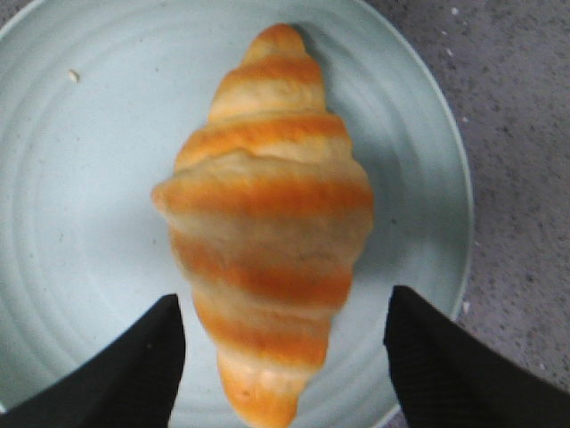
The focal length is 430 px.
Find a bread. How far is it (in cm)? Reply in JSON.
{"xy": [265, 201], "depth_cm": 14.1}
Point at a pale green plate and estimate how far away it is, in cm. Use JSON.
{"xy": [87, 144], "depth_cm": 17.6}
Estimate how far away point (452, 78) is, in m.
0.206
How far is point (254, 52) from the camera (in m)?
0.166
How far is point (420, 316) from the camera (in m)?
0.095
